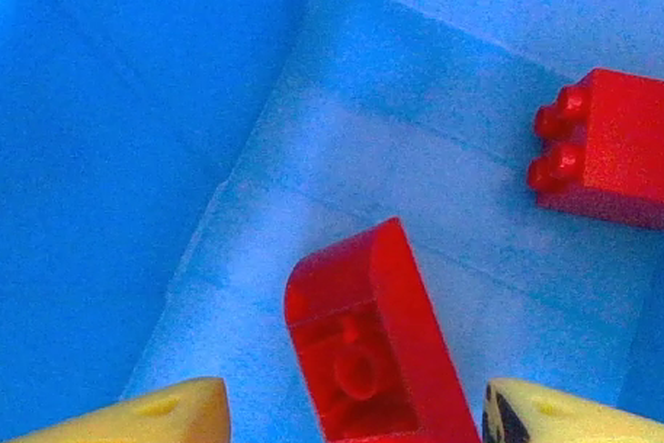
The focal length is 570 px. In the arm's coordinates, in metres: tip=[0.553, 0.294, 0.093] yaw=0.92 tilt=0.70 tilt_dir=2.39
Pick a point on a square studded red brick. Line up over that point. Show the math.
Square studded red brick: at (644, 145)
Going straight down, the gripper lands at: (347, 394)
Offset right in the picture ≈ 0.075 m
Offset up in the picture ≈ 0.056 m
Picture right, in the arm's axes = (cos(yaw), sin(yaw)) = (cos(0.92), sin(0.92)) = (0.606, 0.796)
Picture up, in the arm's axes = (-sin(yaw), cos(yaw)) = (-0.796, 0.606)
Move = offset right · picture right + offset up · picture up = 0.075 · (0.606, 0.796) + 0.056 · (-0.796, 0.606) = (0.001, 0.094) m
Target = tip + move = (0.553, 0.294) + (0.001, 0.094) = (0.554, 0.388) m
Distance to move = √(0.001² + 0.094²) = 0.094 m
Lined up to begin with (within 0.02 m)? 0.094 ≥ 0.02, so no
